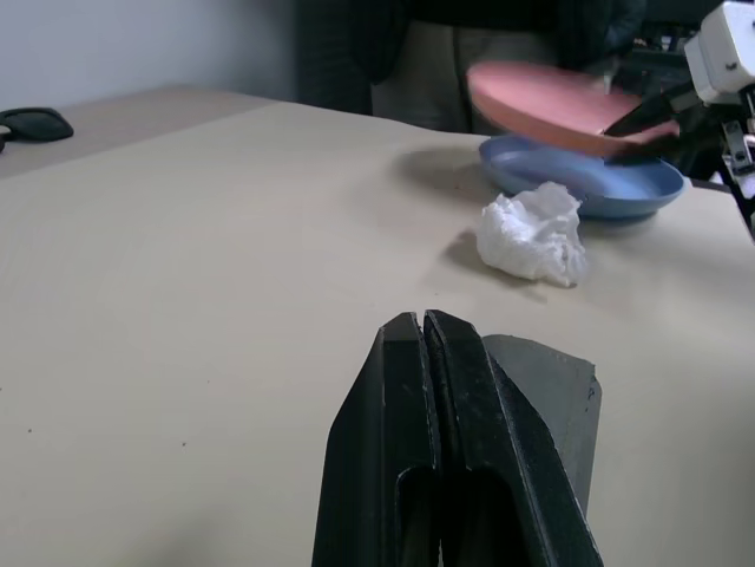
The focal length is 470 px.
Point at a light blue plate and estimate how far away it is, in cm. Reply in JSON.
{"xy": [584, 177], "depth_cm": 46.7}
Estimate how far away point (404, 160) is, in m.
0.499
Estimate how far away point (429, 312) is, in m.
0.088
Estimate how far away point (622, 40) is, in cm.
73.1
